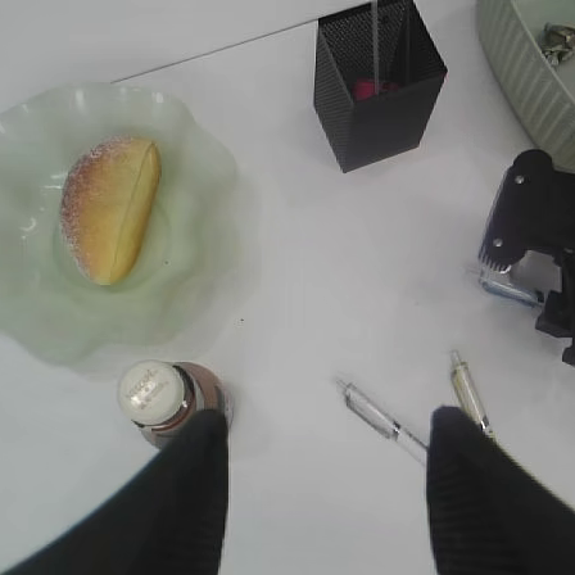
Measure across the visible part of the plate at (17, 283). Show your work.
True span ≈ 21.3 cm
Opposite edges: (23, 344), (154, 91)
Span in the image = √((154 − 23)² + (344 − 91)²) = 285 px
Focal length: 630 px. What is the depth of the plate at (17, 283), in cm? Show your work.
Distance = focal length × true span / span in the image = 630 × 21.3 / 285 = 47.1 cm
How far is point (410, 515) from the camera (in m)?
0.46
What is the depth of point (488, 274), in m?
0.52
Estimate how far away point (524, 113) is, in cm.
52.8
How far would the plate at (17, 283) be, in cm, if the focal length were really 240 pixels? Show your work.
Distance = focal length × true span / span in the image = 240 × 21.3 / 285 = 17.9 cm
